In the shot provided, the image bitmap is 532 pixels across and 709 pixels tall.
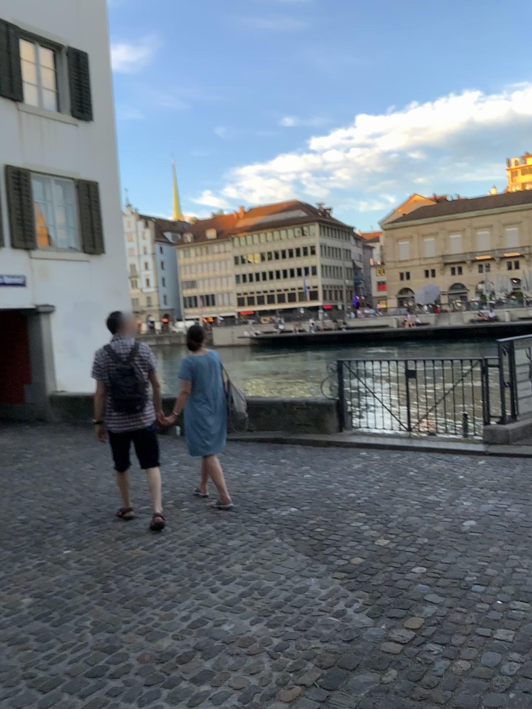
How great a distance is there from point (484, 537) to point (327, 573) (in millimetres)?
1193

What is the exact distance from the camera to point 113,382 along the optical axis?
457cm

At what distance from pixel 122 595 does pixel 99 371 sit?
1788 millimetres

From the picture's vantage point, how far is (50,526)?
15.6 feet

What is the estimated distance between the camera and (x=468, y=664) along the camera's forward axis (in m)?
2.47

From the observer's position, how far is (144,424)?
15.2 ft

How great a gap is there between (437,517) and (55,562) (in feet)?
8.95

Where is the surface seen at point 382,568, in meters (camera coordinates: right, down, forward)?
(0.70, 1.32, 3.54)

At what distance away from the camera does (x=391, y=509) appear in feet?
15.5

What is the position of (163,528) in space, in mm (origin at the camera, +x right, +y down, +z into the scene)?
(-767, 1381, 4500)

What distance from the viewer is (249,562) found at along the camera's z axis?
12.3 ft

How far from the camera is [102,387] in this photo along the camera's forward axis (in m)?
4.60

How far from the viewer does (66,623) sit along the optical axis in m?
3.05

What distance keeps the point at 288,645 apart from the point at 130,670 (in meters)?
0.70

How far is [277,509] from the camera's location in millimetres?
4902

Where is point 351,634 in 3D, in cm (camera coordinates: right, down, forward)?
(41, 134, 277)
